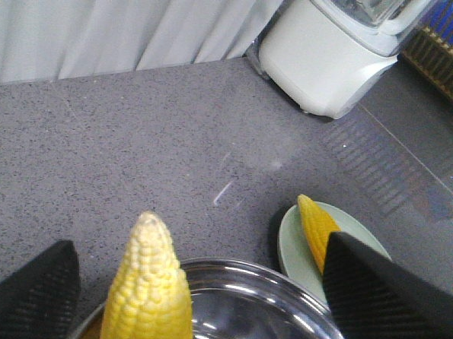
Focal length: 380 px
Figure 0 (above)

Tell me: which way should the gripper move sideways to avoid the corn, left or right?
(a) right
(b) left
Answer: a
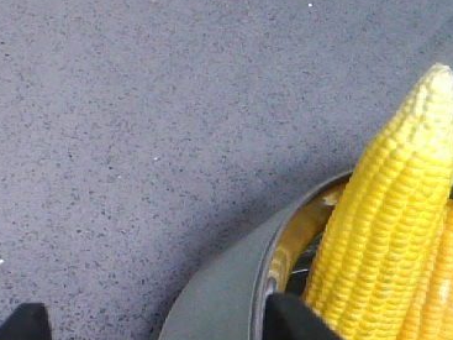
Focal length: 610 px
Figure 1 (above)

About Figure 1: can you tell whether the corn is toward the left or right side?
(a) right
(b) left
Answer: a
